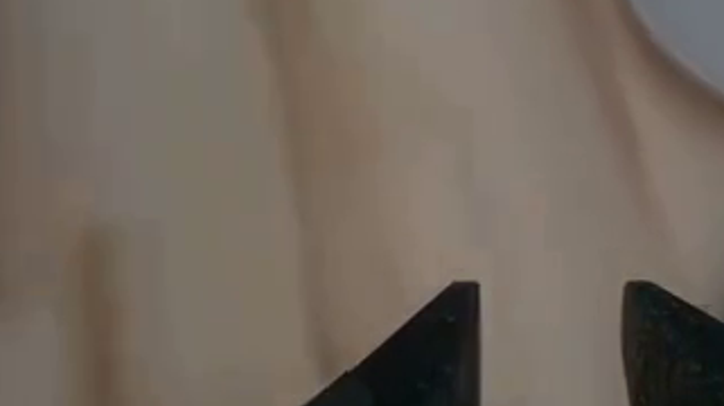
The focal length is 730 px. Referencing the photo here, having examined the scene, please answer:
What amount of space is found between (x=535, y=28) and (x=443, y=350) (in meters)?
0.25

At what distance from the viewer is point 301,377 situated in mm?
272

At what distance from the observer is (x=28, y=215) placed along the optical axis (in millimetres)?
311

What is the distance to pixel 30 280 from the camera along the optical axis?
30.1 centimetres

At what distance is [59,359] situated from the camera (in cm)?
28.8

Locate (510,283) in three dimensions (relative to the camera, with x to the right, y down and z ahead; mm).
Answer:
(56, 30, 271)

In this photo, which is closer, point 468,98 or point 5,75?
point 468,98

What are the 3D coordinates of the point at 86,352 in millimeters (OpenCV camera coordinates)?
(-98, 55, 288)

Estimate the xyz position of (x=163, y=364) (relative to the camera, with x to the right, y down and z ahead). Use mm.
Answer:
(-70, 58, 282)

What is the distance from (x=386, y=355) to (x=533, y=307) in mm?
196

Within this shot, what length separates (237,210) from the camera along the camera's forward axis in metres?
0.30

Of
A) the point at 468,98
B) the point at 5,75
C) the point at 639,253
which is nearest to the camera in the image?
the point at 639,253

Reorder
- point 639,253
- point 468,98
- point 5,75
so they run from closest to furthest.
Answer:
1. point 639,253
2. point 468,98
3. point 5,75

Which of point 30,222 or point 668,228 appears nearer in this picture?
point 668,228

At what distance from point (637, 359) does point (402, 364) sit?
35mm

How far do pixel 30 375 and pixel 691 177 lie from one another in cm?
25.8

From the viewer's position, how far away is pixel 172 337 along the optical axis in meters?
0.28

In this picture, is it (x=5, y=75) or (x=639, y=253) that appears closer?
(x=639, y=253)

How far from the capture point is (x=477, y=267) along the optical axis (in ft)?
0.90

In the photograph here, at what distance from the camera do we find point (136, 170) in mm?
311

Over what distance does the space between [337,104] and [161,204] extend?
0.259 ft

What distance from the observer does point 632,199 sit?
27.4 centimetres

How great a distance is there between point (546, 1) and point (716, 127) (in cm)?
9.2
